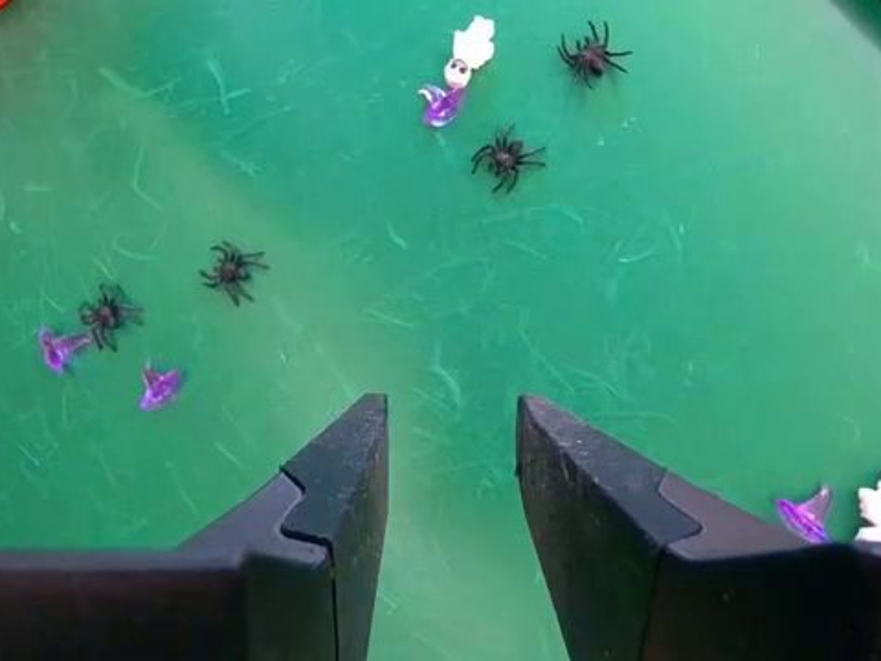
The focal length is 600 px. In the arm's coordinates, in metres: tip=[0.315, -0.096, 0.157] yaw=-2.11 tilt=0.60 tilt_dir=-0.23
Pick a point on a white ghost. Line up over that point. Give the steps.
White ghost: at (468, 43)
Spot straight below the gripper: (506, 443)
Error right in the image ≈ -0.011 m
Error up in the image ≈ 0.190 m
Image right, in the arm's axes = (cos(yaw), sin(yaw)) = (cos(-2.11), sin(-2.11)) = (-0.513, -0.858)
Image up, in the arm's axes = (-sin(yaw), cos(yaw)) = (0.858, -0.513)
Move = error right × image right + error up × image up = -0.011 × (-0.513, -0.858) + 0.190 × (0.858, -0.513) = (0.169, -0.088) m
Goal = tip + move = (0.315, -0.096) + (0.169, -0.088) = (0.484, -0.184) m
Length of the move = √(0.169² + (-0.088)²) = 0.191 m
Already lined up (within 0.02 m)? 0.191 ≥ 0.02, so no
